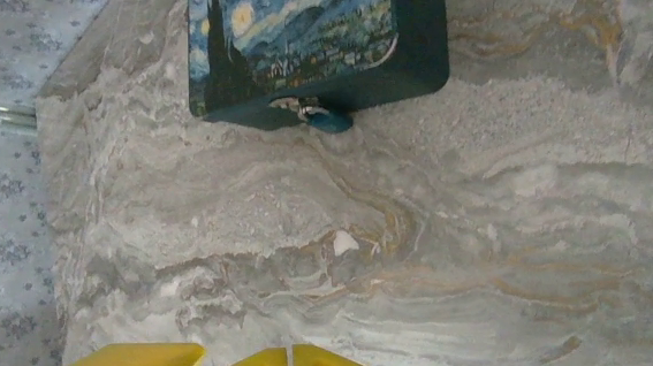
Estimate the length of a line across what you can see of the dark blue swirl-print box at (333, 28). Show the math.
Physical span ~ 18.8 cm
Edge pixels: (188, 28), (446, 28)
Span in pixels = 446 - 188 = 258 px
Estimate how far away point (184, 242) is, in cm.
46.2
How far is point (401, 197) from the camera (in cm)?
30.4
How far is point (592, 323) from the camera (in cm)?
22.9
